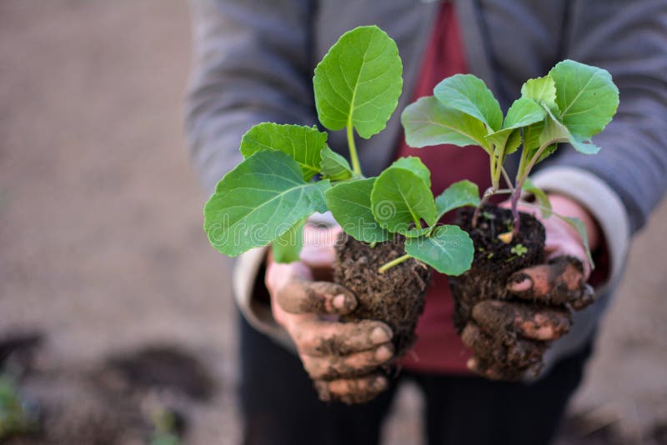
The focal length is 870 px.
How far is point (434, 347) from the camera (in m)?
0.744
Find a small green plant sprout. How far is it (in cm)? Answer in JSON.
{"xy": [329, 178], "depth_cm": 55.6}
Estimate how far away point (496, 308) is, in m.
0.573
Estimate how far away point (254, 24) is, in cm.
75.7
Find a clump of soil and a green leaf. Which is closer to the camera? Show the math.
Clump of soil: pixel (493, 257), depth ~ 57.2 cm
Green leaf: pixel (260, 202), depth ~ 51.0 cm
Depths: 51.0 < 57.2
Closer: green leaf
